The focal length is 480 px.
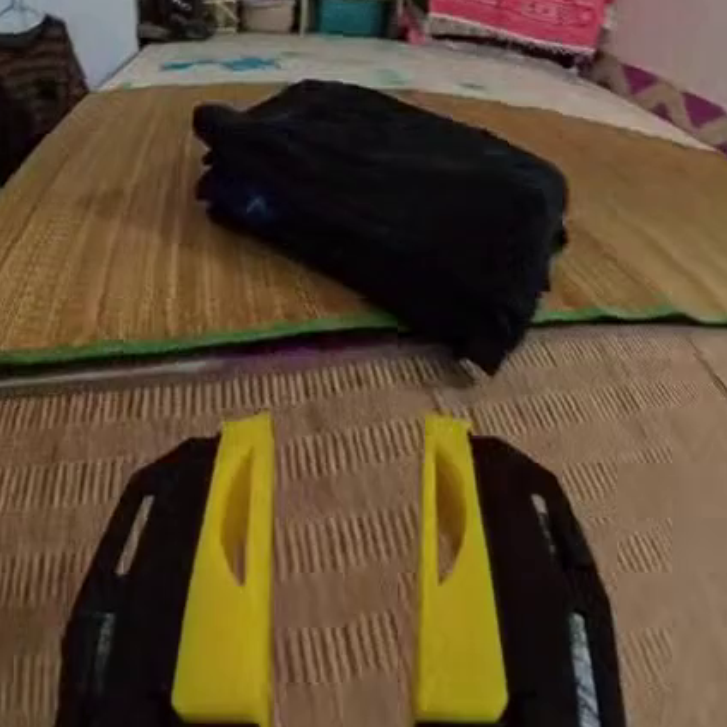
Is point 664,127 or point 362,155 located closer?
point 362,155

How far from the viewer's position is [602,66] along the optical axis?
2224 mm

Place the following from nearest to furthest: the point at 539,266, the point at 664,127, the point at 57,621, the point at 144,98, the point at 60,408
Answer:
1. the point at 57,621
2. the point at 60,408
3. the point at 539,266
4. the point at 144,98
5. the point at 664,127

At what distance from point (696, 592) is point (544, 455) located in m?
0.155

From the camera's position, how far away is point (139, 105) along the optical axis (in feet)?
3.033

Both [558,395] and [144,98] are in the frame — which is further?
[144,98]

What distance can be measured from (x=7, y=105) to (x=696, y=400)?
8.396 feet

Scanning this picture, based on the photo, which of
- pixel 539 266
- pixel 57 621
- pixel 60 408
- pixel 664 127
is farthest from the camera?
pixel 664 127

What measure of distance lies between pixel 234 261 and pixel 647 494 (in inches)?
16.82

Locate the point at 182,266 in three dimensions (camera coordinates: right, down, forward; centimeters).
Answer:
(-17.8, -9.9, 46.2)

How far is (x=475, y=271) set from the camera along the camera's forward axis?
1.349ft

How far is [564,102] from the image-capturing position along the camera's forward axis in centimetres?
150.3

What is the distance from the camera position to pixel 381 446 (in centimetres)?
33.5

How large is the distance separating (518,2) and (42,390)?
268.1 cm

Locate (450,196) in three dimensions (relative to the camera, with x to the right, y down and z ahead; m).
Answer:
(0.082, -0.160, 0.452)

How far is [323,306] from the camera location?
0.433 m

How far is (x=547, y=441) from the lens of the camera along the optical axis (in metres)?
0.359

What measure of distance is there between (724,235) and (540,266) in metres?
0.682

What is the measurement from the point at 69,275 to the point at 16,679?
38.0cm

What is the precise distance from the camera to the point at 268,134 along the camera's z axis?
1.571 feet

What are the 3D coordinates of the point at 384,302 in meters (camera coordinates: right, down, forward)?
(0.019, -0.054, 0.432)

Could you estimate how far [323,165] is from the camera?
1.539 feet

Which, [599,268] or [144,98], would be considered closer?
[599,268]
